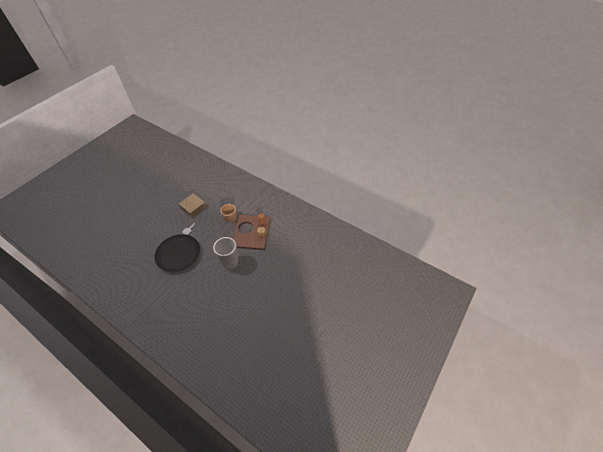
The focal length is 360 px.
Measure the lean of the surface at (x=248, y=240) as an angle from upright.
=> Around 90 degrees.
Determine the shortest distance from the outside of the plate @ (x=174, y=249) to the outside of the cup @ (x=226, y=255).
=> Around 3 in.
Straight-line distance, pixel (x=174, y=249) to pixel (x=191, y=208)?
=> Around 6 in.
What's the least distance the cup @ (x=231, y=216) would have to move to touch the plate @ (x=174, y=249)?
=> Around 5 in.
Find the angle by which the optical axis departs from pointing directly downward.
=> Around 37 degrees.
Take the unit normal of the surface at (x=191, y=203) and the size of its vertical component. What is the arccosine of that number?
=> Around 1 degree.
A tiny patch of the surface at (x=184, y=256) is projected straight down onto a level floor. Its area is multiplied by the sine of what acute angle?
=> Around 90 degrees.
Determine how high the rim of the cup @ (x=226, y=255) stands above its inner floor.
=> Around 4 in.
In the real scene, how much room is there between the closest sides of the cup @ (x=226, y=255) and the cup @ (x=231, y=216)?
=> Around 5 in.
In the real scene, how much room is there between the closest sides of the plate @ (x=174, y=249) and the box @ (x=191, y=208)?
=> Around 3 in.
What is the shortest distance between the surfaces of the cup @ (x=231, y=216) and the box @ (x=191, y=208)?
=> Around 3 in.
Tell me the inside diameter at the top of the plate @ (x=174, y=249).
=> Around 5 in.
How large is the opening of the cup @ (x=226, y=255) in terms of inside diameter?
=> Around 2 in.
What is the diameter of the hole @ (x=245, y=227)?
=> Around 2 in.
